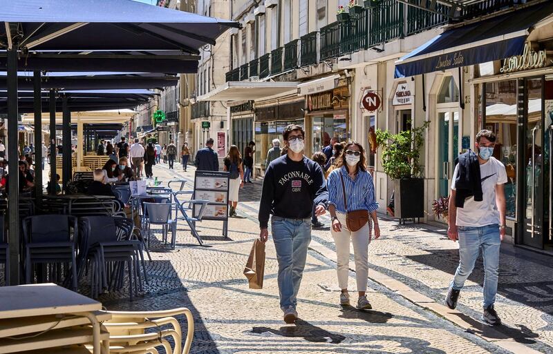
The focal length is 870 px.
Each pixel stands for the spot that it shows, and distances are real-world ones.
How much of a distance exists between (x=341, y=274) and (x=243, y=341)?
197 cm

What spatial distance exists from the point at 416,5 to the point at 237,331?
30.8ft

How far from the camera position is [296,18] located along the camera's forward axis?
28.8 meters

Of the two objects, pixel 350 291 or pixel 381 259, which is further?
pixel 381 259

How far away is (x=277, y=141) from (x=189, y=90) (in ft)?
163

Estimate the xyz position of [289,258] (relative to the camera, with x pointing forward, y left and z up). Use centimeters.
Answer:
(802, -12, -75)

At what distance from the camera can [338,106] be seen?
24.0 metres

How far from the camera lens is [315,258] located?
12.5 metres

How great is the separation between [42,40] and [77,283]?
2.56 meters

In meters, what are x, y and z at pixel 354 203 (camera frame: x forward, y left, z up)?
(8.77, -0.79, -0.27)

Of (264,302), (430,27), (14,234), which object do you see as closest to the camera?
(14,234)

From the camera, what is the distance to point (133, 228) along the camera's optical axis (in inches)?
380

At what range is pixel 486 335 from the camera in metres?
7.63

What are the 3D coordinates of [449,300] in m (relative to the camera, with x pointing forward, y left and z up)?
(8.47, -1.69, -1.21)

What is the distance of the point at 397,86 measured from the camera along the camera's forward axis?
19.6 m

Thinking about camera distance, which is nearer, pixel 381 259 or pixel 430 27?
pixel 381 259

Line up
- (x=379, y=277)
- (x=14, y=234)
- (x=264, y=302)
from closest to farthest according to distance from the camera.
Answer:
(x=14, y=234) → (x=264, y=302) → (x=379, y=277)

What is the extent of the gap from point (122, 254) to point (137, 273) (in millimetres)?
343

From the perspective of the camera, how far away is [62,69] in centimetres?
1010

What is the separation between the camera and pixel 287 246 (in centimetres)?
802

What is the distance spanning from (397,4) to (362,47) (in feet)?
7.30

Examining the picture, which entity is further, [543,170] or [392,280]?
[543,170]

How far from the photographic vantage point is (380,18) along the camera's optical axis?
1970cm
